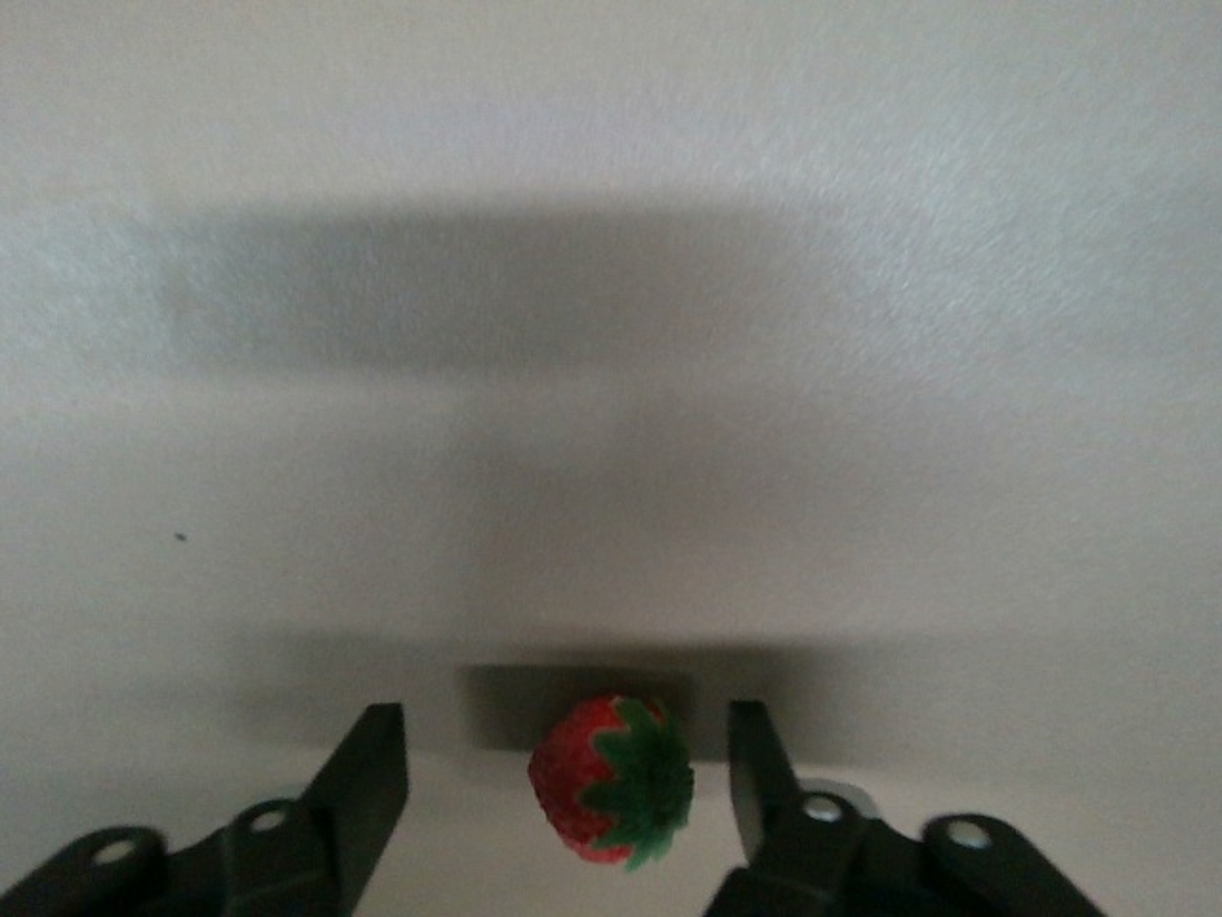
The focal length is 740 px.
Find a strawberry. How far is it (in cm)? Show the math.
Location: (613, 778)
Edges: (578, 705), (654, 857)
Size in the image = √((654 − 578)² + (857 − 705)²) = 170 px
True size ≈ 3.3 cm
Distance from the camera = focal length × true size ÷ size in the image = 740 × 3.3 ÷ 170 = 14.4 cm
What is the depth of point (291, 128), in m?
0.143
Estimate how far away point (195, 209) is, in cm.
14.8
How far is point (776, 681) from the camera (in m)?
0.161
